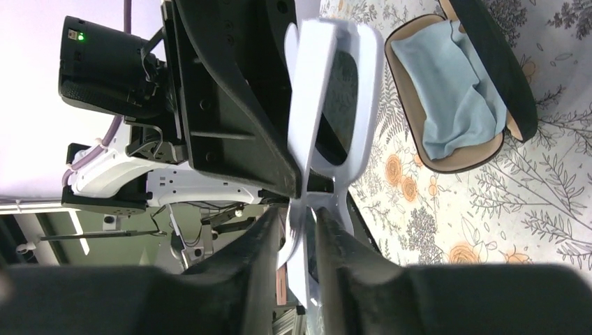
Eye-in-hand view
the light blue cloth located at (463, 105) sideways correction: Right by 125 mm
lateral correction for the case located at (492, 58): Right
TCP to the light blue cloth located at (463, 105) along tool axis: 102 mm
